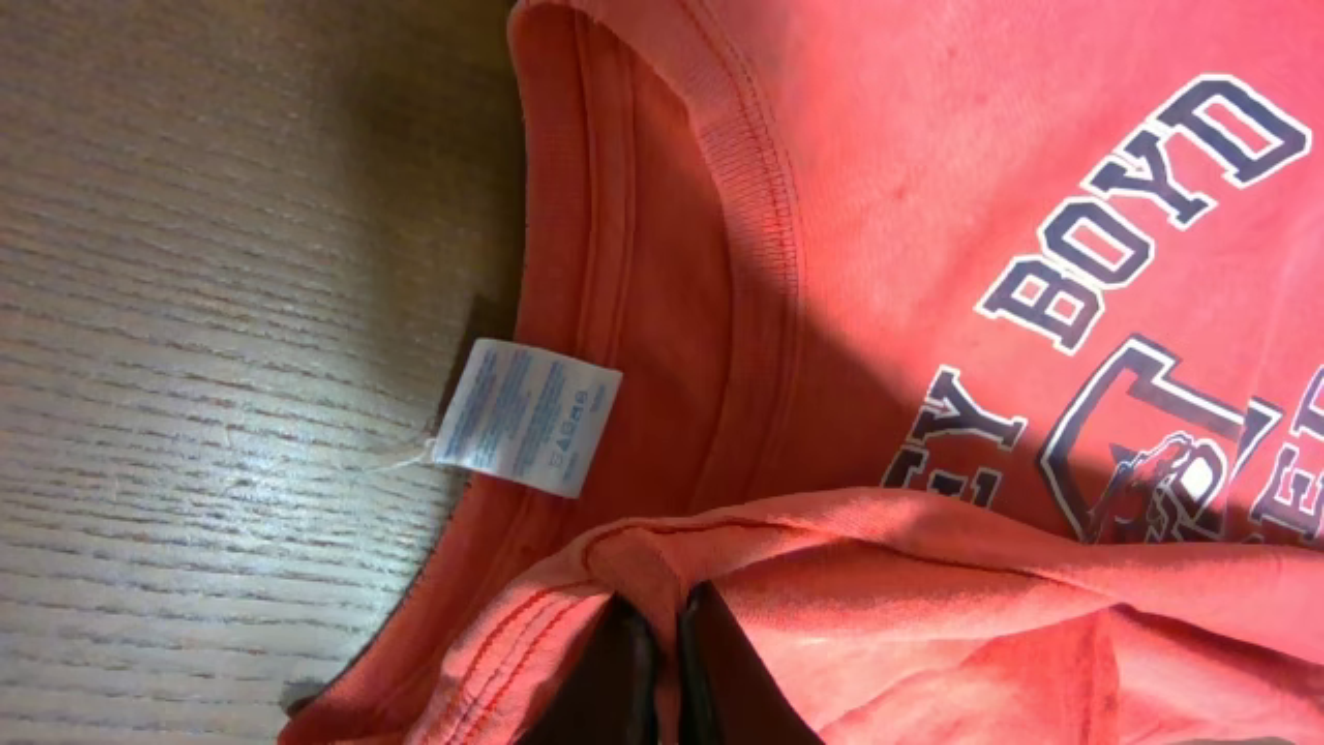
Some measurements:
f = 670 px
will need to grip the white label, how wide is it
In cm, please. Approximately 3.4 cm
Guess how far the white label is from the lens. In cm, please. Approximately 15.2 cm
